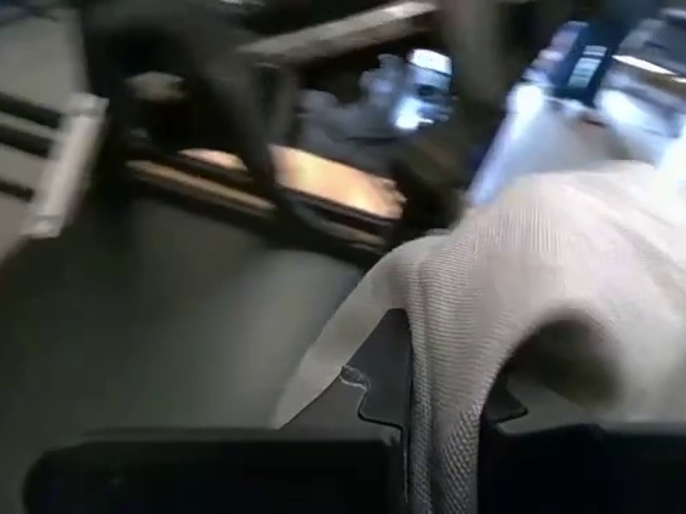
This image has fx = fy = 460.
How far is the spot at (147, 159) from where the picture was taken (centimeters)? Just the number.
58.3
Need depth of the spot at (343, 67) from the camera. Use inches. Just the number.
8.5
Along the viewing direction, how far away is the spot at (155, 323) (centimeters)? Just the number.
44.3
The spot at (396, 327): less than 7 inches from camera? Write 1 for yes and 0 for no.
1
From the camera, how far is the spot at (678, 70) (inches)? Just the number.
136.0
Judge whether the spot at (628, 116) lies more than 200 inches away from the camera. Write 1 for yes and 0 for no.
0
